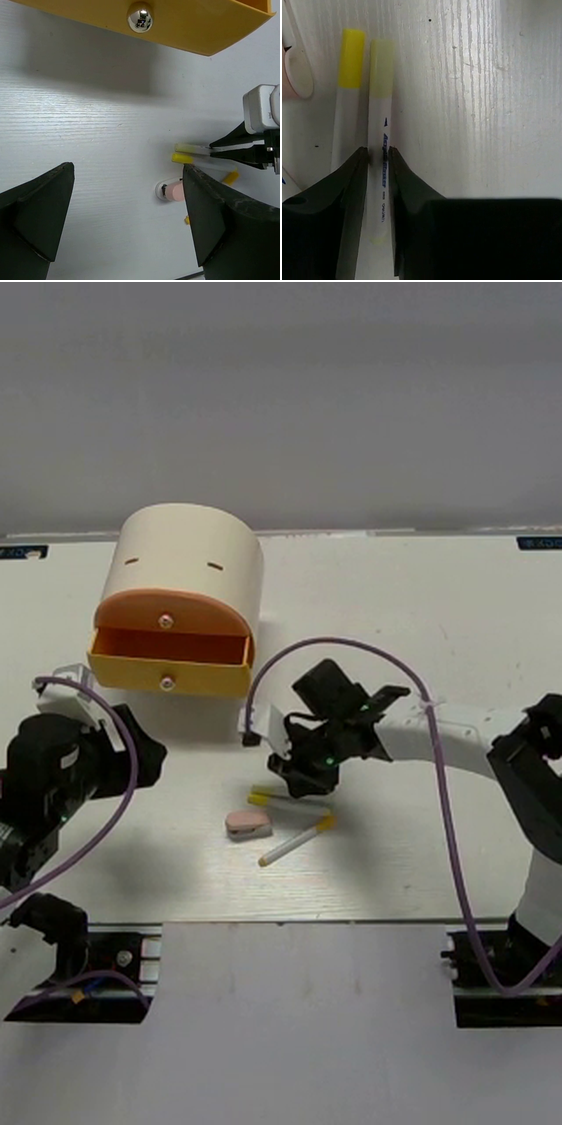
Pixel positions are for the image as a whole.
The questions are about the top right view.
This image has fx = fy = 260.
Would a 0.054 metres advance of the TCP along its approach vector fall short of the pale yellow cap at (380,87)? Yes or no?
no
